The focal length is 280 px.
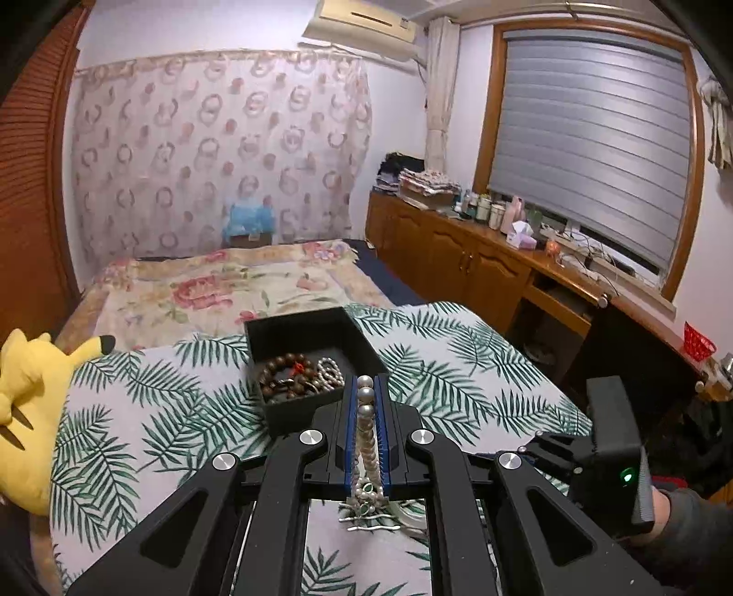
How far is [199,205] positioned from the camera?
162.6cm

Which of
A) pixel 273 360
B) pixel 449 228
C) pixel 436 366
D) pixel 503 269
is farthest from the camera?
pixel 449 228

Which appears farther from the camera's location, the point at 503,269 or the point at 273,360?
the point at 503,269

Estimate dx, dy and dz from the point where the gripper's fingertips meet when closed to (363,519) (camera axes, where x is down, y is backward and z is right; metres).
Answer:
(0.143, -0.065, -0.003)

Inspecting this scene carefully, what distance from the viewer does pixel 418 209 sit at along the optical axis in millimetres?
1763

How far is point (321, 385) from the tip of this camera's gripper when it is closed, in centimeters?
19.5

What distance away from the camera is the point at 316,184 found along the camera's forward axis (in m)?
1.963

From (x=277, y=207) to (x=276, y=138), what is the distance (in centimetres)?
53.2

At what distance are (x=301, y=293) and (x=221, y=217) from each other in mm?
1210

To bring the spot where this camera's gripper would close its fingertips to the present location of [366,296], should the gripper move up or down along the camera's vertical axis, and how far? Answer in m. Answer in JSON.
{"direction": "up", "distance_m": 0.098}

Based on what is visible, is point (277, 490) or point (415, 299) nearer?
point (277, 490)

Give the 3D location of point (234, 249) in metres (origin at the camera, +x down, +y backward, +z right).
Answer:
(-0.323, -1.314, -0.678)

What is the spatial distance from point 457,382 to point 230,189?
1.977 metres

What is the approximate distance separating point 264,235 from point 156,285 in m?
0.982

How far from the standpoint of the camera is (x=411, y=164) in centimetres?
196.7

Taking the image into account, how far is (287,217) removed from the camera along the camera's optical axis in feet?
6.565

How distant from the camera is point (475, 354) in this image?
0.412m

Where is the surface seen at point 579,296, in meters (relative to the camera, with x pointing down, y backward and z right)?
(-0.073, -1.031, 0.982)

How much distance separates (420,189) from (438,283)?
2.061 ft

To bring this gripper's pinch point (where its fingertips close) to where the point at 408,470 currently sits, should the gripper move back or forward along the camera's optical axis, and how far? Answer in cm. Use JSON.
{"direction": "back", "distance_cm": 6.3}

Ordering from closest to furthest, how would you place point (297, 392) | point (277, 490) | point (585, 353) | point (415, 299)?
point (277, 490), point (297, 392), point (585, 353), point (415, 299)

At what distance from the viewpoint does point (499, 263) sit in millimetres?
1310

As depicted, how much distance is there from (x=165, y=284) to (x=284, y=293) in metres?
0.552

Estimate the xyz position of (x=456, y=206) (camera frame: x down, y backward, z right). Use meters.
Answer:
(-0.710, -1.732, 0.600)

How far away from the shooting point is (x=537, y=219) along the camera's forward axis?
1371mm

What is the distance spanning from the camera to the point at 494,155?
5.375 feet

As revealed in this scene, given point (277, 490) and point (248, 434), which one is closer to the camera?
point (277, 490)
